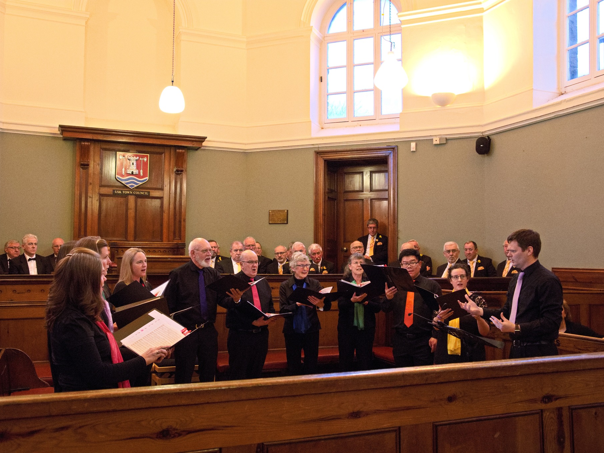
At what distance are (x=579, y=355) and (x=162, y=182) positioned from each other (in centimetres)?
728

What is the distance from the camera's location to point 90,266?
2.18 meters

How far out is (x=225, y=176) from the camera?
904 centimetres

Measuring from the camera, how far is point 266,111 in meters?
9.12

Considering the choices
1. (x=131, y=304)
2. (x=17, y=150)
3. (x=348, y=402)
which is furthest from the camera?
(x=17, y=150)

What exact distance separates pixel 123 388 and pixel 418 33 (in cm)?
774

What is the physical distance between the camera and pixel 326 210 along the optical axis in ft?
29.2

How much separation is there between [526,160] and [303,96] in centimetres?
362

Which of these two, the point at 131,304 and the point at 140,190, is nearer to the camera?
the point at 131,304

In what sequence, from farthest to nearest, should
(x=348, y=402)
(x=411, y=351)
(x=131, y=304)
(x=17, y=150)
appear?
(x=17, y=150), (x=411, y=351), (x=131, y=304), (x=348, y=402)

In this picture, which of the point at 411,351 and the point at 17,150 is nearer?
the point at 411,351

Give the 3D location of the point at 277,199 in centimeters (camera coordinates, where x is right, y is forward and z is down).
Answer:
(-40, 901, -45)

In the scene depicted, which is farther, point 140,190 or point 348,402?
point 140,190

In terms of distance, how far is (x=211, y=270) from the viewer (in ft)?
14.7

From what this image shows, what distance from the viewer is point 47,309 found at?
2162 mm

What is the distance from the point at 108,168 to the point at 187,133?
1.36 meters

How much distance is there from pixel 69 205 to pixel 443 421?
744 centimetres

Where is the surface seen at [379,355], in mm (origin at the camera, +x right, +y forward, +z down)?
(776, 5486, 1291)

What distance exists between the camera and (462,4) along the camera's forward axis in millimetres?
7987

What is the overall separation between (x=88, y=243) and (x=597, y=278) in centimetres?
551

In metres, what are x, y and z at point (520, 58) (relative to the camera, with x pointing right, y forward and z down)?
(2.92, 7.34, -2.25)

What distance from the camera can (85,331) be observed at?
211 cm

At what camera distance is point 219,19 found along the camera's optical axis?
358 inches
